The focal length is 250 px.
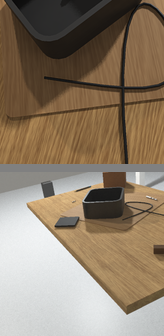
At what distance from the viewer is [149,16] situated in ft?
1.30

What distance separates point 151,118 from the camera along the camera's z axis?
14.25 inches

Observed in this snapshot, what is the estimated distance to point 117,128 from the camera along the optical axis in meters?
0.36

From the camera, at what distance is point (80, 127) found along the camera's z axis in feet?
1.20

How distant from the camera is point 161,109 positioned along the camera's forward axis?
0.36m

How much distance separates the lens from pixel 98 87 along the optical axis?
37.6 cm

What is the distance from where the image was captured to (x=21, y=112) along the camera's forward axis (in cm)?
37.6
